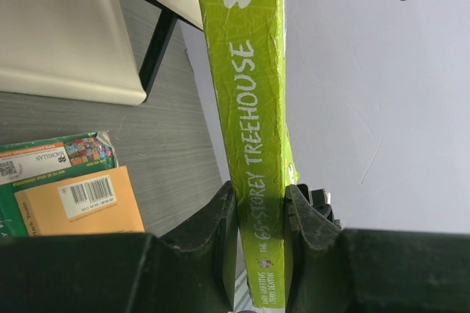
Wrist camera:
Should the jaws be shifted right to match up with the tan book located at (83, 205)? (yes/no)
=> No.
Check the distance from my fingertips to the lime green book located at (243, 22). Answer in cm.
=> 8.9 cm.
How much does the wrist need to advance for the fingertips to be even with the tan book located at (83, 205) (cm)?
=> 6.5 cm.
